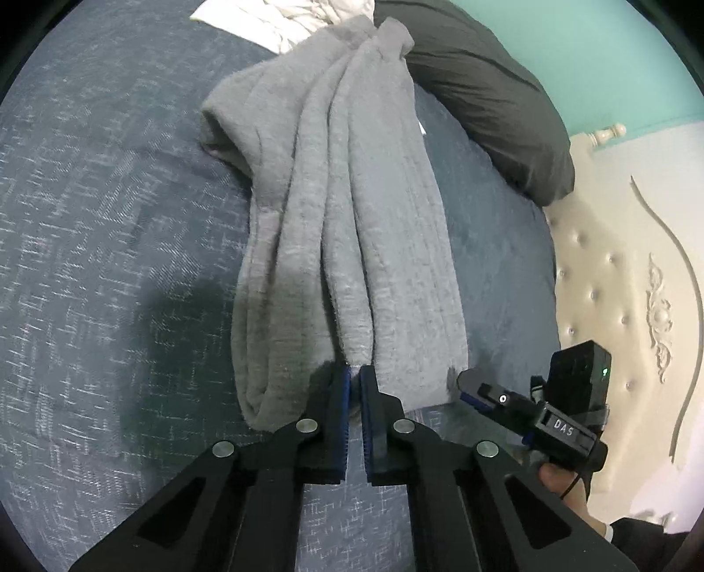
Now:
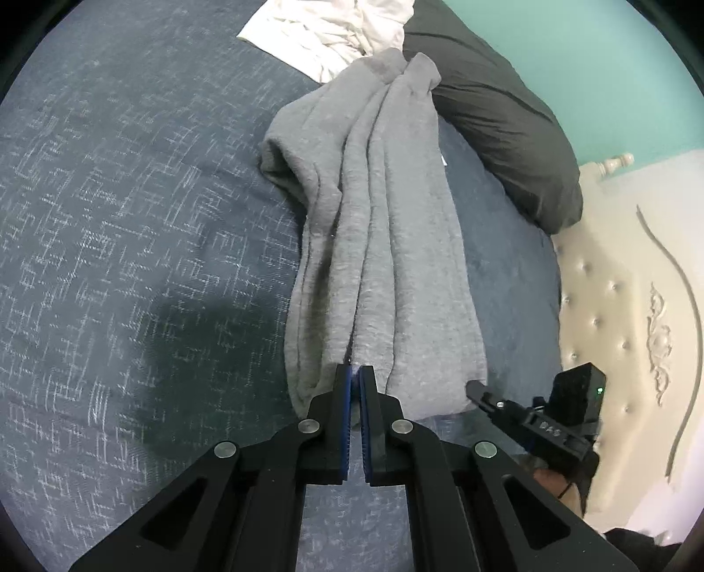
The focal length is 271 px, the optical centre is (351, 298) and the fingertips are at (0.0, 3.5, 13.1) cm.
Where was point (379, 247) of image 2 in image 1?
[342, 223]
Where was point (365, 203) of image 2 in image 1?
[322, 170]
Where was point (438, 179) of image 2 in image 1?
[414, 144]
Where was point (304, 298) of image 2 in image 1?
[252, 284]
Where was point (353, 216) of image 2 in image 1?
[306, 186]
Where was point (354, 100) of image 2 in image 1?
[314, 64]
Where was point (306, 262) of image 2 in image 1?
[252, 242]
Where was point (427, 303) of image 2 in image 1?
[402, 282]
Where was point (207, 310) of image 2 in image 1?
[142, 306]
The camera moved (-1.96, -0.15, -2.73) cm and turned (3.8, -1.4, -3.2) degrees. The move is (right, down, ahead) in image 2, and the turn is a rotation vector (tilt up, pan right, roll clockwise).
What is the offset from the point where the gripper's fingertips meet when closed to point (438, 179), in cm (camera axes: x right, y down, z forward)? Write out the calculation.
Match in image 1: (414, 144)
Lens distortion: too large to triangulate
Depth by eye ~ 24.4 cm
Right of the camera ~ 8.8 cm
Down from the camera ~ -12.0 cm
Offset = (right, down, depth) - fingertips = (8.8, -12.0, 24.4) - (0.0, 3.5, 13.1) = (8.8, -15.5, 11.3) cm
If I closed now, would that point be between the fingertips? no
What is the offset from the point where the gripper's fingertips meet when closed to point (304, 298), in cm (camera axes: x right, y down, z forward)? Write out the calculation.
Match in image 1: (252, 284)
Lens distortion: too large to triangulate
Depth by eye ~ 15.5 cm
Right of the camera = (x - centre x) * depth / focal length = (304 - 351) * 15.5 / 271 = -2.7 cm
Down from the camera = (y - centre y) * depth / focal length = (298 - 298) * 15.5 / 271 = 0.0 cm
Offset = (right, down, depth) - fingertips = (-2.7, 0.0, 15.5) - (0.0, 3.5, 13.1) = (-2.7, -3.5, 2.4) cm
If I closed now, would that point be between the fingertips? no
